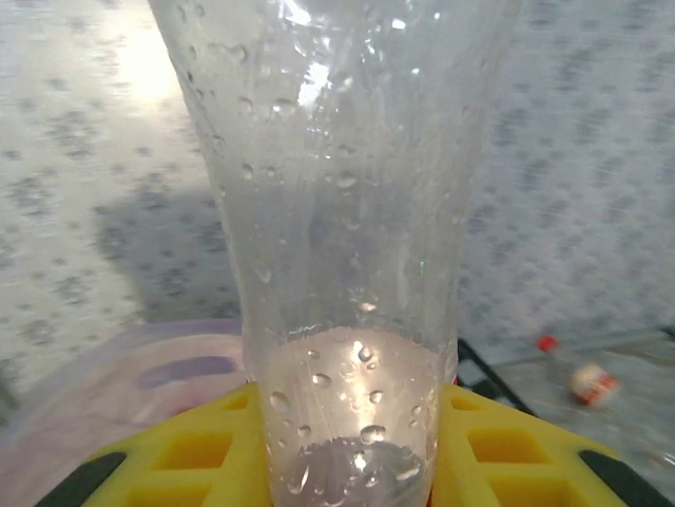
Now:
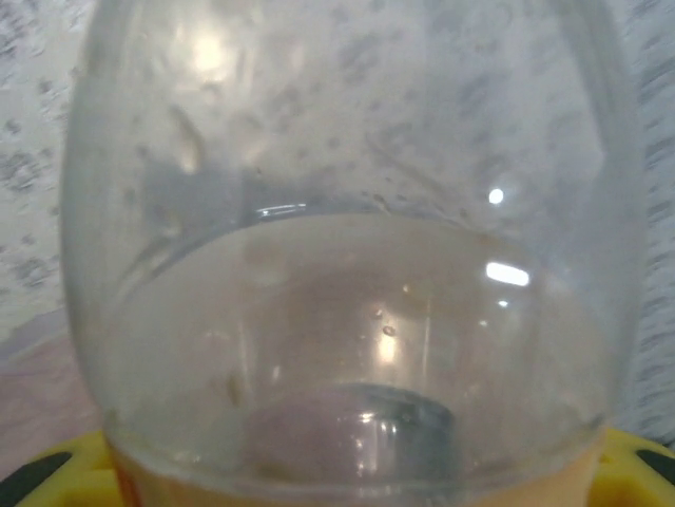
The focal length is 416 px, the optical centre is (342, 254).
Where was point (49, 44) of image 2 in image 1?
out of view
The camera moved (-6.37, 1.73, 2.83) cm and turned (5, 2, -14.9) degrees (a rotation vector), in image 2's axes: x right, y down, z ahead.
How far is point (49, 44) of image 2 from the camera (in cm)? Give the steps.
Same point in image 1: out of view, so can't triangulate
Estimated depth ≈ 34.4 cm
